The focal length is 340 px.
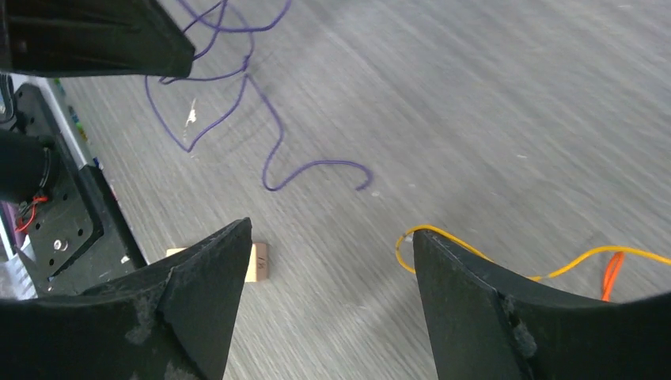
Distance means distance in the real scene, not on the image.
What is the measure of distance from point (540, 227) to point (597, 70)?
0.298 ft

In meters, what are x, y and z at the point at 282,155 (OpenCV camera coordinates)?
(-0.039, -0.025, 0.242)

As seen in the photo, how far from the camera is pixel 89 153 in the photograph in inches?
12.30

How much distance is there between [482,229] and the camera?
0.19 meters

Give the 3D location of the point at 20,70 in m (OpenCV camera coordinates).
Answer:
(-0.129, -0.049, 0.138)

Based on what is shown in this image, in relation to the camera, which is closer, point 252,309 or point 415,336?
point 415,336

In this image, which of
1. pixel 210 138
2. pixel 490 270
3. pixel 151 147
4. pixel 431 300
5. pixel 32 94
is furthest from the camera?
pixel 32 94

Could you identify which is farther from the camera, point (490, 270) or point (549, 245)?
point (549, 245)

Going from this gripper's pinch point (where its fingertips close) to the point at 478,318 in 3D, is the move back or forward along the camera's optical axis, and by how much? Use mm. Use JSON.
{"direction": "back", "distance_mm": 68}

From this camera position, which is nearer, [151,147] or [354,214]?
[354,214]

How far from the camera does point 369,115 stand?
0.22 m

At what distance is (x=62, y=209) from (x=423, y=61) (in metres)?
0.32

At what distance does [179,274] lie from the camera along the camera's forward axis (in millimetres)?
86

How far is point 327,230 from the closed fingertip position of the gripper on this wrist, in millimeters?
73

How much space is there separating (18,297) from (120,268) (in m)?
0.12

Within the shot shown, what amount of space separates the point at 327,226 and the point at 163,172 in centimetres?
15.1

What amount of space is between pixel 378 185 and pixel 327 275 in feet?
0.22

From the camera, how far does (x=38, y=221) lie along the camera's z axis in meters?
0.31

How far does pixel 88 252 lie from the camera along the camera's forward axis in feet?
0.95

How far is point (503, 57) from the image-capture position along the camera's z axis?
20.1cm

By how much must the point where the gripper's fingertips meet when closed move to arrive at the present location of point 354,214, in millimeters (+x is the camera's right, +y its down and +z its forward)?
(14, -2, 68)

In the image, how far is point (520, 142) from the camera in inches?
7.53

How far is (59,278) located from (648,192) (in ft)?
1.39

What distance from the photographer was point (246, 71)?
264 millimetres

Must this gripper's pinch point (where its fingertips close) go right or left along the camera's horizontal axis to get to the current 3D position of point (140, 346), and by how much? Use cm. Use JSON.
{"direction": "left", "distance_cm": 3.6}

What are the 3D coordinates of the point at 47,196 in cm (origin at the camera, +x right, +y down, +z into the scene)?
(-26.0, 0.5, 30.3)

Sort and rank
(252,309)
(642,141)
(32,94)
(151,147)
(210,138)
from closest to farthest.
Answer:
1. (642,141)
2. (252,309)
3. (210,138)
4. (151,147)
5. (32,94)
